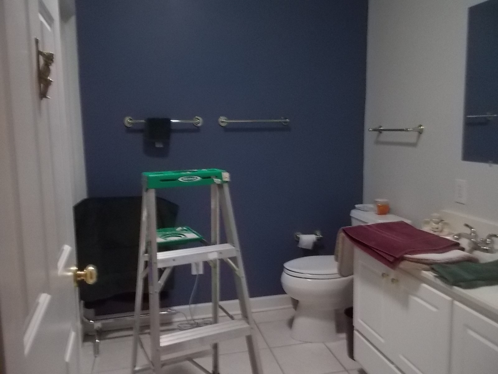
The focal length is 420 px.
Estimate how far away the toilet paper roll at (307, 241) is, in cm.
303.1
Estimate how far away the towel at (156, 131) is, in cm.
269.2
